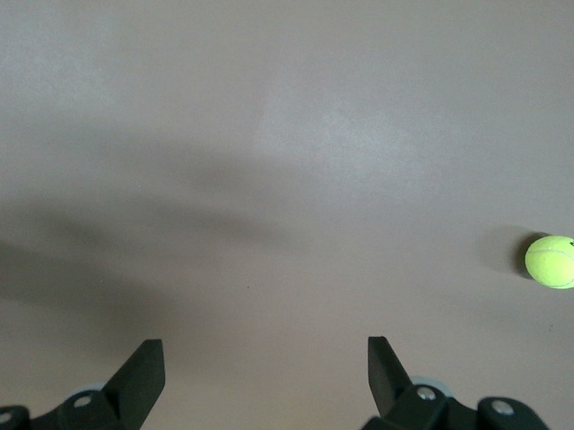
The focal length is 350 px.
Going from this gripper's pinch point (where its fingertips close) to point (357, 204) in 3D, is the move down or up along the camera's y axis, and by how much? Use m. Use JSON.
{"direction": "up", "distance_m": 0.075}

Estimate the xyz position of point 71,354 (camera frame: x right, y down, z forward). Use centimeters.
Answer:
(-31.7, 20.1, 50.0)

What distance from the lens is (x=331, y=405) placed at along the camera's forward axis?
51.2 centimetres

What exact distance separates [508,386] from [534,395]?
0.04m

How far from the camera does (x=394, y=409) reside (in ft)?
0.32

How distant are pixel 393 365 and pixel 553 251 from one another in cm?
41.1

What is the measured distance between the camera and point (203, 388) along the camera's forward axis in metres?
0.51

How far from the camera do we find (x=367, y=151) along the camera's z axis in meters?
0.44

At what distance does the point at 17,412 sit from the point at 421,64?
47.0 centimetres

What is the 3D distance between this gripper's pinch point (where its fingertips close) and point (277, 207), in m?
0.30

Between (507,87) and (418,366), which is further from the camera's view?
(418,366)

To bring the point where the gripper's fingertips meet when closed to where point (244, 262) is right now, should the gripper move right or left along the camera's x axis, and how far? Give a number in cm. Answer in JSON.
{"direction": "left", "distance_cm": 5.0}

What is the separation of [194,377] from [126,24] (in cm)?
48.1

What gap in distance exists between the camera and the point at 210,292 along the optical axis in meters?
0.48

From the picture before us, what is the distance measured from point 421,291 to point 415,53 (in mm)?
309

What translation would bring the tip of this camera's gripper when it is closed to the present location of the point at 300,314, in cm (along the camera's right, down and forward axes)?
(2.7, 7.8, 32.1)

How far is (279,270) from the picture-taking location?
473 mm

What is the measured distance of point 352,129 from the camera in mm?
437

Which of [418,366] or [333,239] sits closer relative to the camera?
[333,239]

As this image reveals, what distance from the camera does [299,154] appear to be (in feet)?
1.46

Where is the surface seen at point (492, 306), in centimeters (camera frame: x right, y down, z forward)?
(28.4, 12.6, 48.0)

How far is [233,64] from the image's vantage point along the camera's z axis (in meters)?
0.42

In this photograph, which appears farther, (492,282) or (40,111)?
(492,282)

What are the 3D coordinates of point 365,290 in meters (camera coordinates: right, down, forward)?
(0.105, 0.102, 0.477)

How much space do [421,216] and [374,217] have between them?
0.202 ft
